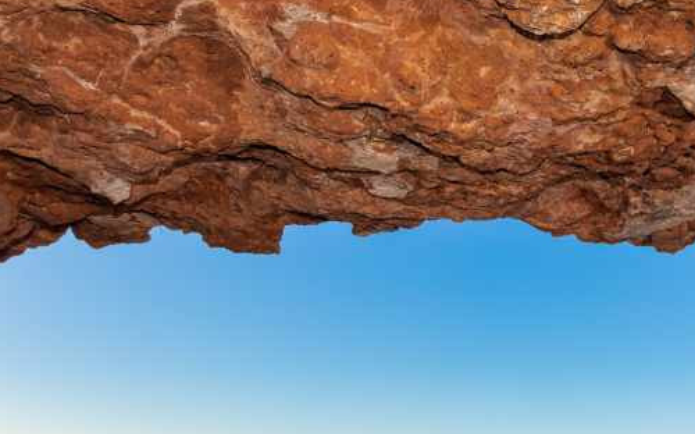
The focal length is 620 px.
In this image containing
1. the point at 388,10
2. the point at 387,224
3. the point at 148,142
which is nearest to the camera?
the point at 388,10

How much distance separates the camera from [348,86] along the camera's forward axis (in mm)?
4783

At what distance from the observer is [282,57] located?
15.4 ft

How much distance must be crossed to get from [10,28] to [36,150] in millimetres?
1409

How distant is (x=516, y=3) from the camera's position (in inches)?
153

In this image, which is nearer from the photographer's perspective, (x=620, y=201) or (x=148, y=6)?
(x=148, y=6)

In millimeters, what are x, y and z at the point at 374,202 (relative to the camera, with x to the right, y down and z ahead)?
(343, -110, 6434)

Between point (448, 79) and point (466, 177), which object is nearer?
point (448, 79)

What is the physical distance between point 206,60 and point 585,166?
326cm

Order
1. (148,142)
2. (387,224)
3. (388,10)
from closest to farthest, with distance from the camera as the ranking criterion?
(388,10)
(148,142)
(387,224)

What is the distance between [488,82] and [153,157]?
116 inches

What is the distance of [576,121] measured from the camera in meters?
4.93

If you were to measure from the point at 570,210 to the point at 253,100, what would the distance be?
10.4ft

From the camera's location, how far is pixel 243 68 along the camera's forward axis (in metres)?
5.17

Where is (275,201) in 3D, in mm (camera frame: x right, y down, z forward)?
(-627, -105, 6703)

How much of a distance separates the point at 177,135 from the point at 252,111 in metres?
0.66

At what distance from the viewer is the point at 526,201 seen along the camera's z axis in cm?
624

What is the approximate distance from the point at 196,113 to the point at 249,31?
1.09m

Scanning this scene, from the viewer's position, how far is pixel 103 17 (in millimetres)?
4804

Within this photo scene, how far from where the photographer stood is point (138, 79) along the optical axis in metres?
5.24

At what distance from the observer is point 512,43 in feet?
14.5

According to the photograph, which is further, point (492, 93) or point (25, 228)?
point (25, 228)

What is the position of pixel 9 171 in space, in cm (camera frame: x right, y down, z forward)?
(-290, -30, 651)
